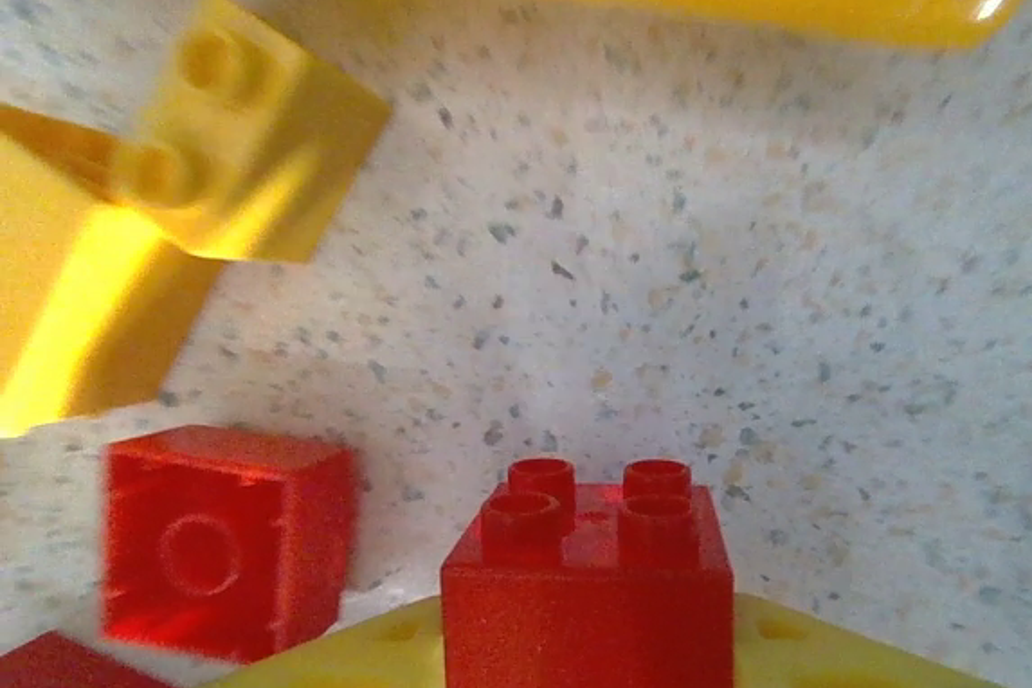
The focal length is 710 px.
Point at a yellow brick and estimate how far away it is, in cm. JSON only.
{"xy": [254, 123], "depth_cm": 9.1}
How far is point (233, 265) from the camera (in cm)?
12.6
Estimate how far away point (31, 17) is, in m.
0.127
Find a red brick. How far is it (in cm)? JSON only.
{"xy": [588, 638], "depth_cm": 7.3}
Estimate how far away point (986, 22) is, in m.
0.076
